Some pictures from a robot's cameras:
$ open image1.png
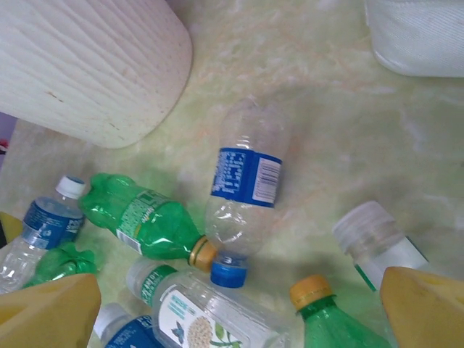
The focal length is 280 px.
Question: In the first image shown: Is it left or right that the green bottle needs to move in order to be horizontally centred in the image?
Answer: right

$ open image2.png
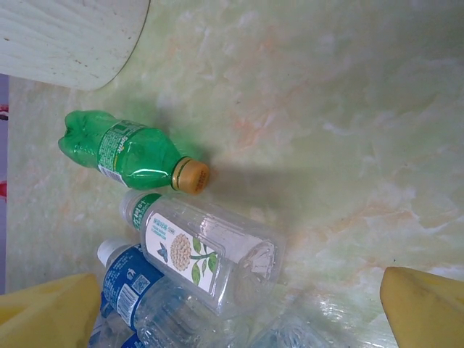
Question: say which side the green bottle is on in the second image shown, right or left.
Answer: left

